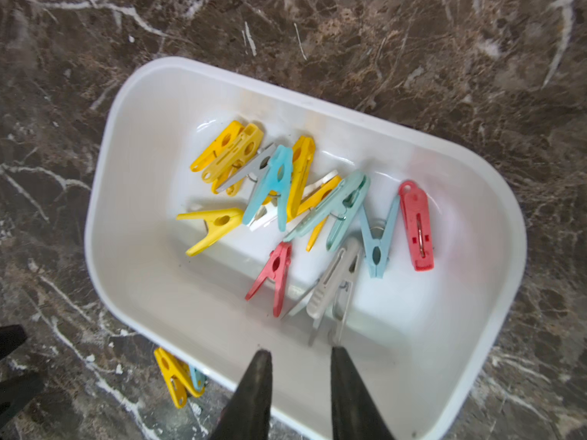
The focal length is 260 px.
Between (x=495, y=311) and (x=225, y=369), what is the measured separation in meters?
0.150

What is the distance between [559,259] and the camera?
0.160m

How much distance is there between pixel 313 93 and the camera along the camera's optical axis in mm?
195

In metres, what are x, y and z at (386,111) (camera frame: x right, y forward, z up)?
(0.066, 0.182, 0.072)

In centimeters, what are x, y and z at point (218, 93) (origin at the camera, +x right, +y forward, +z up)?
(-5.1, 17.7, 8.1)

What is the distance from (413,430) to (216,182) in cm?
19.4

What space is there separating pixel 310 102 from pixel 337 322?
0.491 ft

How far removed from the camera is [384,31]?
177 mm

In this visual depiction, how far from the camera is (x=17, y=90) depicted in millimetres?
282

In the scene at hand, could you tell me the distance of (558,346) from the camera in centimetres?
16.4

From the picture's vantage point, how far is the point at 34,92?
275mm

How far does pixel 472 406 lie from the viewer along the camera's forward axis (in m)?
0.182

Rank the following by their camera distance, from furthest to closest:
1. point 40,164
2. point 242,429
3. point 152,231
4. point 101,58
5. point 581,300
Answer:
point 40,164
point 101,58
point 152,231
point 581,300
point 242,429

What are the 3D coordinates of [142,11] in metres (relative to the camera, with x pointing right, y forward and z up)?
(-0.135, 0.230, 0.173)

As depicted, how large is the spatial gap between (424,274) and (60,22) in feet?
1.302

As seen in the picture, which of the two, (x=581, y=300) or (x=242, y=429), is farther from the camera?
(x=581, y=300)

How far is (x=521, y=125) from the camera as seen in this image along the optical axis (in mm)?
160

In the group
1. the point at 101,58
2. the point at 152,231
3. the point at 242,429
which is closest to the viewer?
the point at 242,429

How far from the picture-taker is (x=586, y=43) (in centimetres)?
14.8

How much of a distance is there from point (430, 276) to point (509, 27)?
15.6 cm

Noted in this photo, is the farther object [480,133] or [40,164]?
[40,164]

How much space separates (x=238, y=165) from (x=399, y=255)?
0.138 meters
